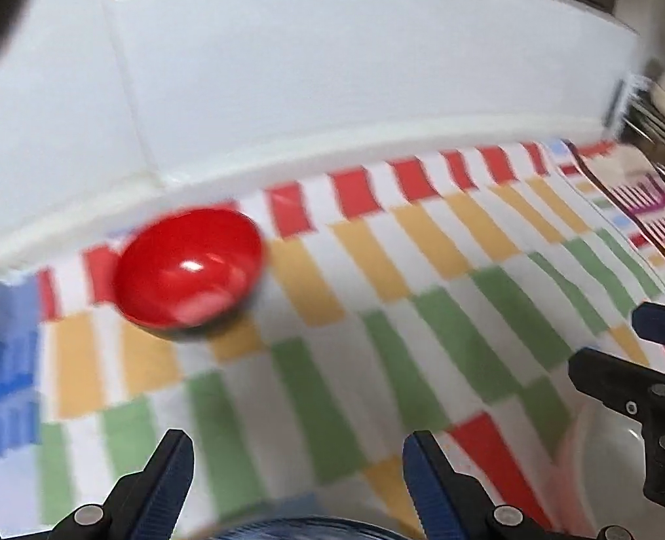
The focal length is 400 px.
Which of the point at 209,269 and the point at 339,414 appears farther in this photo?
the point at 209,269

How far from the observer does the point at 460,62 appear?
415 millimetres

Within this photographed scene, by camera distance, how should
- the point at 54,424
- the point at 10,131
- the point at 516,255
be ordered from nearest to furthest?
the point at 54,424
the point at 10,131
the point at 516,255

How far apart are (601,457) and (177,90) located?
0.472 meters

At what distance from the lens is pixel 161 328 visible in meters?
0.236

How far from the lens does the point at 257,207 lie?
394 millimetres

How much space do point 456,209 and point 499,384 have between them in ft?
0.684

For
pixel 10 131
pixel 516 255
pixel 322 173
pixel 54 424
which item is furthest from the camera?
pixel 322 173

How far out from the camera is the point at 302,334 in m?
0.308

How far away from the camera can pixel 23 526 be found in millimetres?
186

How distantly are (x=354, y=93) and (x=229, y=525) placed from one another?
1.334 ft

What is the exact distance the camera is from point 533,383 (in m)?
0.283

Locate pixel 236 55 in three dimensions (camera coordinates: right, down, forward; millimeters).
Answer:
(-82, -200, 324)

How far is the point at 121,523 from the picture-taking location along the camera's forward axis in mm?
61

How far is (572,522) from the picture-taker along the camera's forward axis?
0.579ft

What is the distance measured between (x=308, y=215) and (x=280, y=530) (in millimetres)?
292

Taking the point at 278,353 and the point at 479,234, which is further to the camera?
the point at 479,234

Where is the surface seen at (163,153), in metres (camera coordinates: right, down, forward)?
(-0.162, -0.120, 0.361)

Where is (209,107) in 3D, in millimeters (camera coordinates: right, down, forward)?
(-112, -159, 349)

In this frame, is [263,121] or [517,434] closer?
[517,434]

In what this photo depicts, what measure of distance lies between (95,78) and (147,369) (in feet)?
0.844

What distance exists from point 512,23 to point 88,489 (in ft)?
2.065

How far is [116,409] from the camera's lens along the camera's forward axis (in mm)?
257
